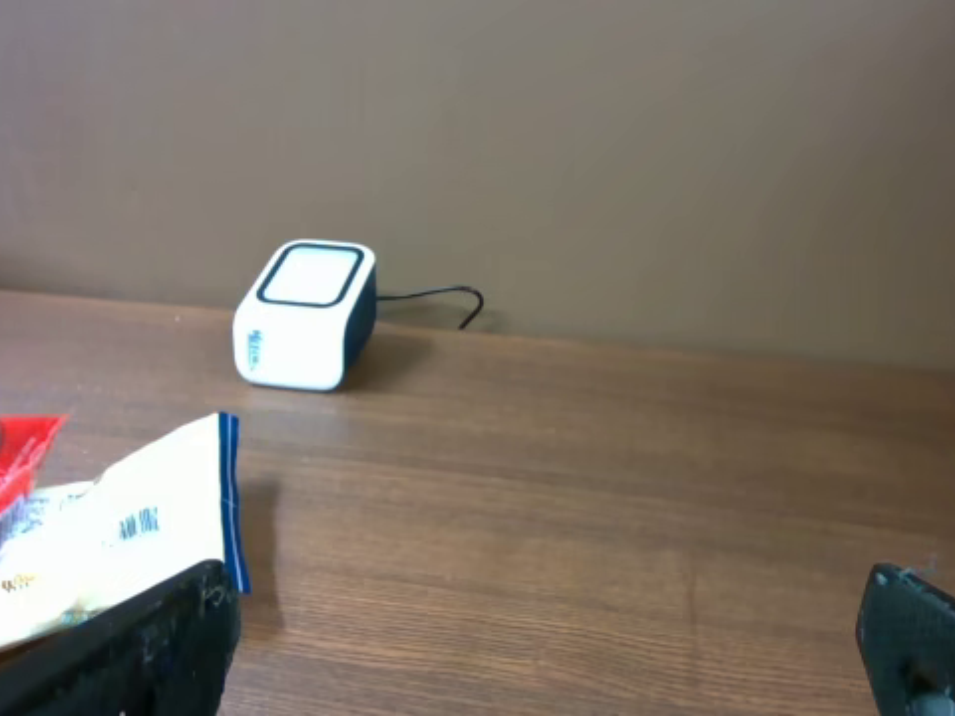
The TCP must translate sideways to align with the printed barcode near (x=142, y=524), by 19.3 centimetres to the left.
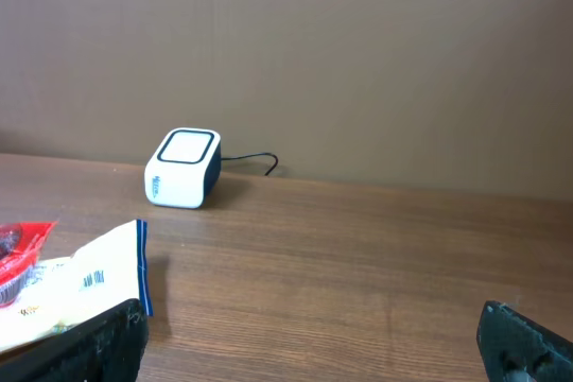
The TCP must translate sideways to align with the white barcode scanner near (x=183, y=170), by 18.9 centimetres to the left.
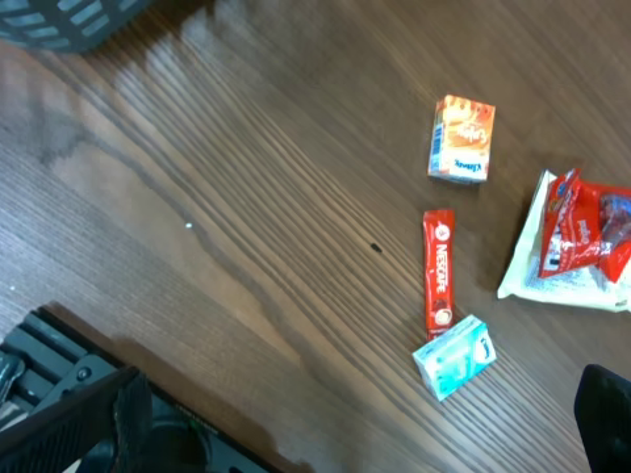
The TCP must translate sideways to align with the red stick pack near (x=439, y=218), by 7.4 centimetres to the right.
